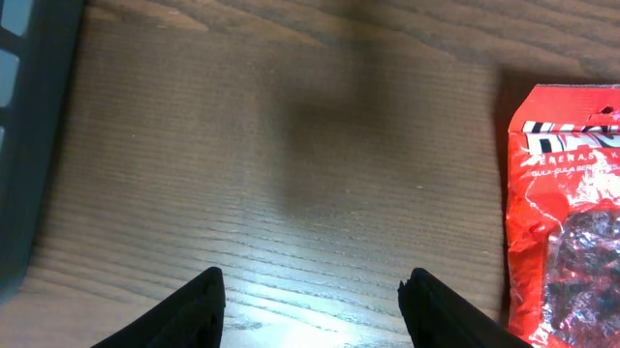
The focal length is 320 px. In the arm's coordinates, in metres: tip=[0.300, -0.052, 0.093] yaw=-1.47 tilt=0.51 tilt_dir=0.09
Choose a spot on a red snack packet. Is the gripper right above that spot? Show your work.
Red snack packet: pixel (563, 216)
Going straight down, the gripper lands at: (308, 235)
Error right in the picture ~ 0.142 m
Error up in the picture ~ 0.016 m
Picture right, in the arm's axes = (cos(yaw), sin(yaw)) = (cos(-1.47), sin(-1.47)) = (0.101, -0.995)
Picture up, in the arm's axes = (-sin(yaw), cos(yaw)) = (0.995, 0.101)
Move = error right * picture right + error up * picture up = 0.142 * (0.101, -0.995) + 0.016 * (0.995, 0.101) = (0.030, -0.140) m
Goal = tip + move = (0.300, -0.052) + (0.030, -0.140) = (0.330, -0.192) m
Distance to move = sqrt(0.030**2 + (-0.140)**2) = 0.143 m
Lined up (within 0.02 m)? 0.143 >= 0.02, so no
